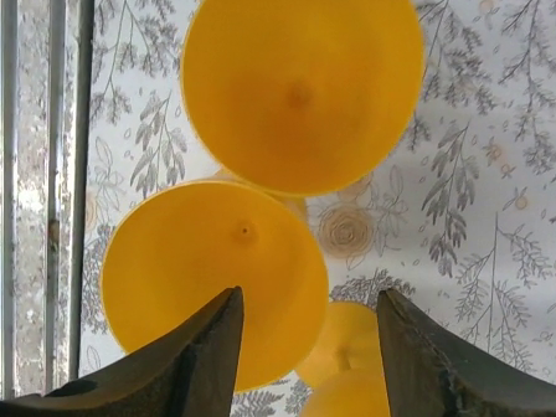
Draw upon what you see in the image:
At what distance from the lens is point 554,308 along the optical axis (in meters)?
0.34

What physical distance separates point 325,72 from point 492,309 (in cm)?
21.9

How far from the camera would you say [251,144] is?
0.689 ft

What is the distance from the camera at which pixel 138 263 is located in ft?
0.65

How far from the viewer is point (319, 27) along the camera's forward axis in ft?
0.70

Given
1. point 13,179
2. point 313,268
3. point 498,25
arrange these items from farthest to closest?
1. point 13,179
2. point 498,25
3. point 313,268

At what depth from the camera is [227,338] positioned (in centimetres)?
12.1

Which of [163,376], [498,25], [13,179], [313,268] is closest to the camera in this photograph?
[163,376]

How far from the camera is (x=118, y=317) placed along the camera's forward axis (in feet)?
0.61

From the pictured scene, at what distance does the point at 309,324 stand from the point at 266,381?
1.08 inches

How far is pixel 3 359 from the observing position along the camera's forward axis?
36.1 cm

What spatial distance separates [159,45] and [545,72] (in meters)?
0.26

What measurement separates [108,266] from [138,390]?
0.12 m

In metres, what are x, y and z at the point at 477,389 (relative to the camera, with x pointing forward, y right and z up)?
(0.068, 0.029, -0.027)

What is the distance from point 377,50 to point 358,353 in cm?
23.2

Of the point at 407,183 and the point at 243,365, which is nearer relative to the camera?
the point at 243,365

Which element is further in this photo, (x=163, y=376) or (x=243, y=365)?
(x=243, y=365)

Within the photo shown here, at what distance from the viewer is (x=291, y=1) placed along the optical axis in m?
0.19

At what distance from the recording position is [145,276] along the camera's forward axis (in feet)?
0.67

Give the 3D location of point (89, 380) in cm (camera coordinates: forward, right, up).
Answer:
(8.1, -3.1, -2.9)

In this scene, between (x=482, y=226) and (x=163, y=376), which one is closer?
(x=163, y=376)

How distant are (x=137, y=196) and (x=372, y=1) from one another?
8.70 inches

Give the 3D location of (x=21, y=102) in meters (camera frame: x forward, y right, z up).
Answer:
(0.334, -0.168, 0.069)
